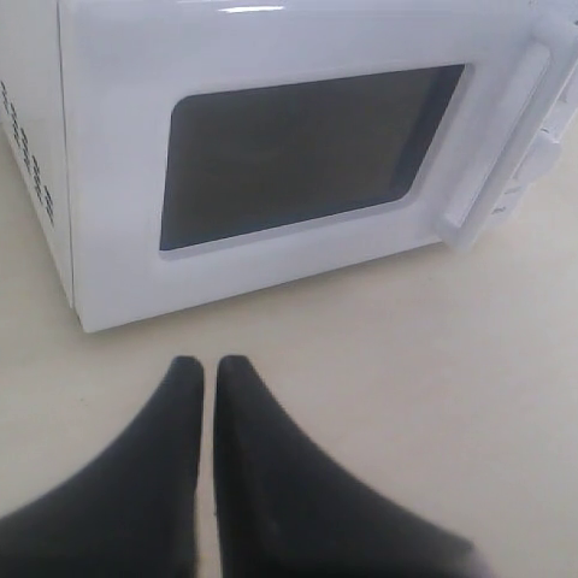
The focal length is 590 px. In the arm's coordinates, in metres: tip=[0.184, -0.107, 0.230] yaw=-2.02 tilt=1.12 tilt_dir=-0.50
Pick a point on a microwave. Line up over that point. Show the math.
Microwave: at (216, 149)
Going straight down, the gripper lands: below the image
Error right in the image ≈ 0.009 m
Error up in the image ≈ 0.235 m
Image right, in the arm's axes = (cos(yaw), sin(yaw)) = (cos(-2.02), sin(-2.02)) = (-0.434, -0.901)
Image up, in the arm's axes = (-sin(yaw), cos(yaw)) = (0.901, -0.434)
Move = error right × image right + error up × image up = 0.009 × (-0.434, -0.901) + 0.235 × (0.901, -0.434) = (0.208, -0.110) m
Goal = tip + move = (0.184, -0.107) + (0.208, -0.110) = (0.392, -0.217) m
Length of the move = √(0.208² + (-0.110)²) = 0.235 m
Lined up to begin with (within 0.02 m)? 0.235 ≥ 0.02, so no
